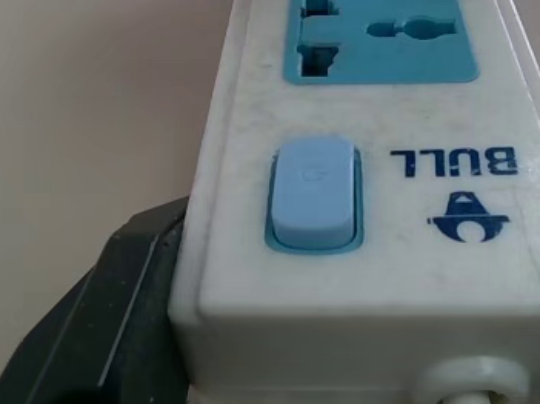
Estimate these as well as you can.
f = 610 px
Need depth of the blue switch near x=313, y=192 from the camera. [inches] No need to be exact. 3 in.
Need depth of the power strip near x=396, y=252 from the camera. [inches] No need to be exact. 3 in.
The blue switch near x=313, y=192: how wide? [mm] 11 mm.
